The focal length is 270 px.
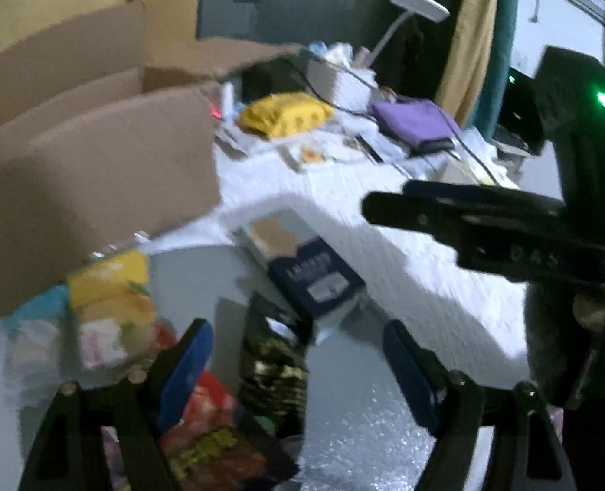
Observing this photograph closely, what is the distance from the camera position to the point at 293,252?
0.205 m

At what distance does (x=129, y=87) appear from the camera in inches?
11.11

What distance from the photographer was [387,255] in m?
0.246

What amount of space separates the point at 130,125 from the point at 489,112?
1093 millimetres

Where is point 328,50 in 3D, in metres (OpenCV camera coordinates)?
(0.048, -0.347, 0.380)

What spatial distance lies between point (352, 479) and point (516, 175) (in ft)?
5.649

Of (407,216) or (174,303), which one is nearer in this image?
(407,216)

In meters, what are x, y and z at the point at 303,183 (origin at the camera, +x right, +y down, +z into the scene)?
(0.002, -0.074, 0.311)

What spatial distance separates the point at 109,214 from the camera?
161 mm

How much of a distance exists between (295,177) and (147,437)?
0.304m

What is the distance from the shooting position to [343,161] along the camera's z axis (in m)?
0.360

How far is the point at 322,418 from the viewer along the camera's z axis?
13.8 cm

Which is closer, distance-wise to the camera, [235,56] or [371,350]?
[371,350]

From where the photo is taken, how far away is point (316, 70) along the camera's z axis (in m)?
0.413

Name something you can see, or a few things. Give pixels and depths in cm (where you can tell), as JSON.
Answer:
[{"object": "yellow pack", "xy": [111, 287], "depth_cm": 14.4}, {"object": "red bag", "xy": [210, 452], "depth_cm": 8.5}, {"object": "black-and-gold bag", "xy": [273, 365]}]

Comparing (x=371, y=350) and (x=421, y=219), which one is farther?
(x=371, y=350)

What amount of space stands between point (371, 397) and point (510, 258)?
4.97 inches

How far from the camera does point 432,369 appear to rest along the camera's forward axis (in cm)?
7.1
